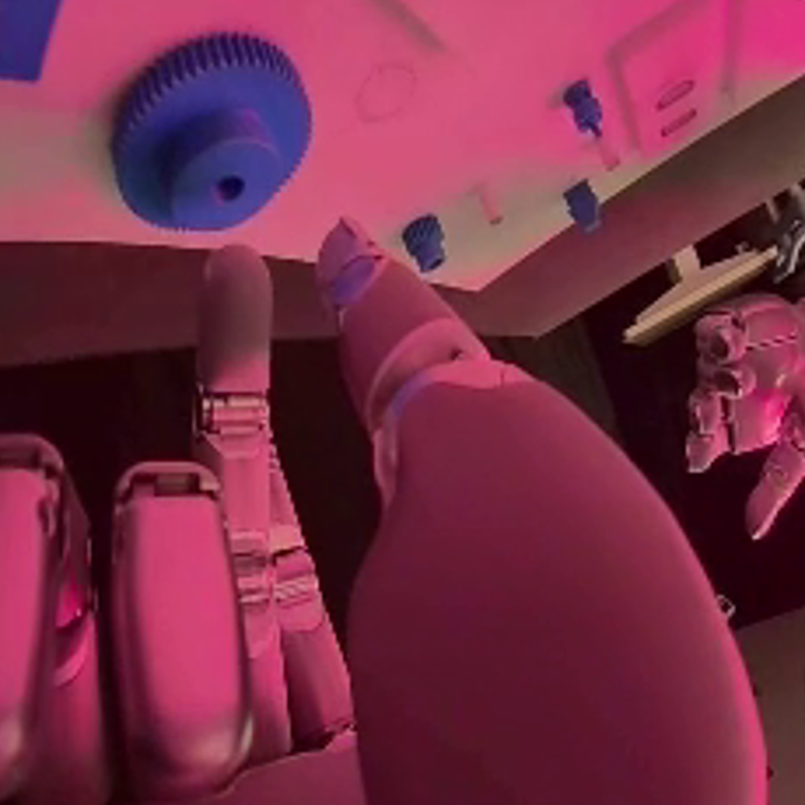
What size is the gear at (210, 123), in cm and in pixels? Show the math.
True span ≈ 4.5 cm
Edges: (210, 36), (210, 229)
Apparent span = 229 - 36 = 193 px
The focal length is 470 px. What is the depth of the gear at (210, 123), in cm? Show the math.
Depth = focal length · true span / apparent span = 470 · 4.5 / 193 = 11.0 cm
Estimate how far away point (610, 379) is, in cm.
254.7
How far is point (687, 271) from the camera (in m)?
1.296
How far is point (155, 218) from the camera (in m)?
0.132
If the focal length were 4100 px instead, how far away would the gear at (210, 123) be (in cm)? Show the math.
Depth = focal length · true span / apparent span = 4100 · 4.5 / 193 = 95.6 cm
